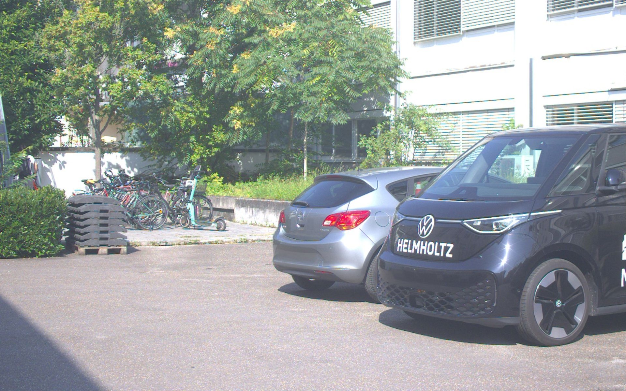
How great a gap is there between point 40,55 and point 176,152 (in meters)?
4.55

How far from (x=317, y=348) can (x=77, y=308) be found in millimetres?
3379

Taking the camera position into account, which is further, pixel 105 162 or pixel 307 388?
pixel 105 162

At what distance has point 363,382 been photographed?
7873 millimetres

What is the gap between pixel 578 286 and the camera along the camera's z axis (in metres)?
9.35

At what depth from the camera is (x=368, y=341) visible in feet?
32.2

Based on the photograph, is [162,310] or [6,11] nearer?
[162,310]

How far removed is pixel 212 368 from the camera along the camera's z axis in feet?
27.3

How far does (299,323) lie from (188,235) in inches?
438

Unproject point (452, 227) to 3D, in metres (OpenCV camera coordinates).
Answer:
(1.22, 0.30, 9.62)

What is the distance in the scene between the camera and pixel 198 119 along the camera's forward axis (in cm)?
2824

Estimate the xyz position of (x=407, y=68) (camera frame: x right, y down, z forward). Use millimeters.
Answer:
(2250, -2855, 26066)

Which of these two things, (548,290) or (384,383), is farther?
(548,290)

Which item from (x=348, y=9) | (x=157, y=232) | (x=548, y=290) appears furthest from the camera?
(x=348, y=9)

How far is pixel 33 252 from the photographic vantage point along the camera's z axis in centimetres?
1784

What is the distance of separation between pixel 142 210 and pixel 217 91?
5401mm

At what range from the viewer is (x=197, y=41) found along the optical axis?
27340 mm

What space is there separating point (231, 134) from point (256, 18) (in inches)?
126

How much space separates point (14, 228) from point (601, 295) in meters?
10.7

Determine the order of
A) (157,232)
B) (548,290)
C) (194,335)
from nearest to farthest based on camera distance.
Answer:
(548,290) < (194,335) < (157,232)

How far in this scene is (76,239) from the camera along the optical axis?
20100 mm

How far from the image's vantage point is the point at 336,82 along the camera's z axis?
83.4ft

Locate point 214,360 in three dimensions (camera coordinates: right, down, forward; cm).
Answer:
(-75, 131, 868)
